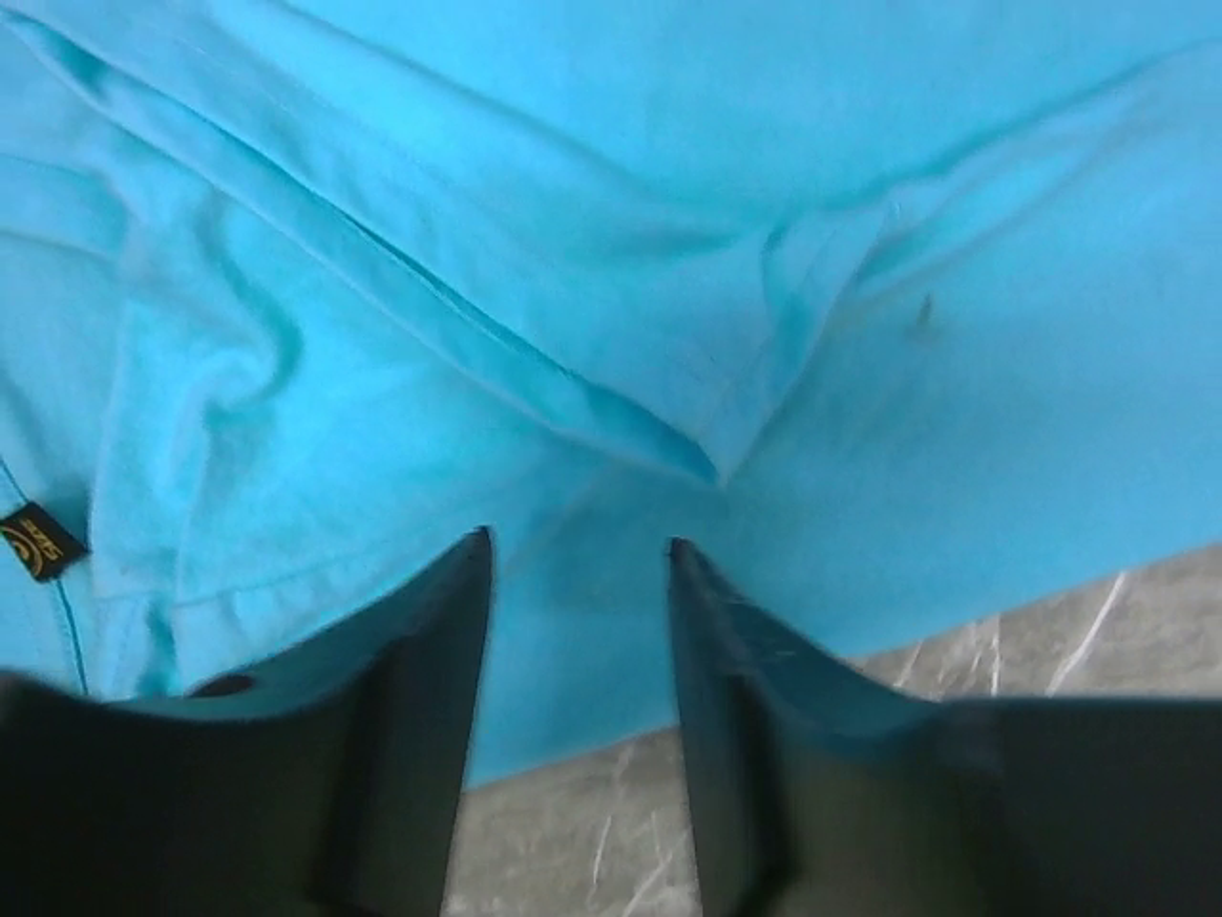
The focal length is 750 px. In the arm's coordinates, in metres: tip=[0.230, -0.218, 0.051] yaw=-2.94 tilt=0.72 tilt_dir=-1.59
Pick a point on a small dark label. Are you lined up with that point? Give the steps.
Small dark label: at (33, 541)
Where the gripper would land if lowered vertically: (559, 512)
Error right in the image ~ -0.117 m
Error up in the image ~ -0.003 m
Image right, in the arm's axes = (cos(yaw), sin(yaw)) = (cos(-2.94), sin(-2.94)) = (-0.980, -0.200)
Image up, in the arm's axes = (-sin(yaw), cos(yaw)) = (0.200, -0.980)
Move = error right * image right + error up * image up = -0.117 * (-0.980, -0.200) + (-0.003) * (0.200, -0.980) = (0.114, 0.026) m
Goal = tip + move = (0.230, -0.218) + (0.114, 0.026) = (0.344, -0.192) m
Length of the move = sqrt(0.114**2 + 0.026**2) = 0.117 m
Lined up (within 0.02 m)? 0.117 >= 0.02, so no
